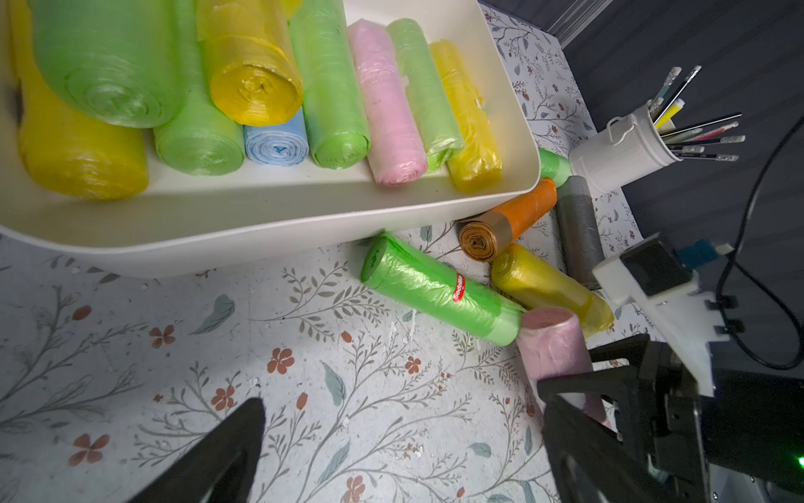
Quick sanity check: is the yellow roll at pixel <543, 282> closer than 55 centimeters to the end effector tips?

yes

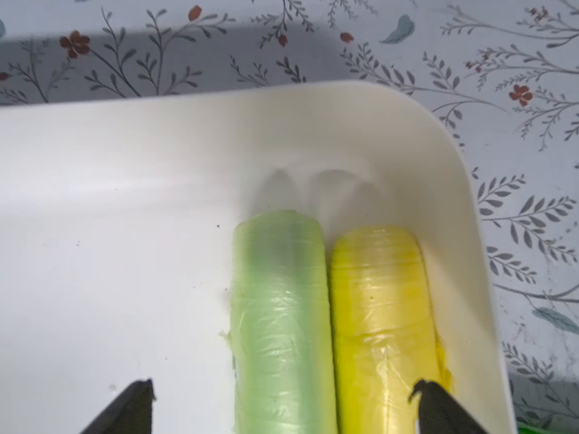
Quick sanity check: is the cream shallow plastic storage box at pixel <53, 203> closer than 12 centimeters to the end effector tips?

no

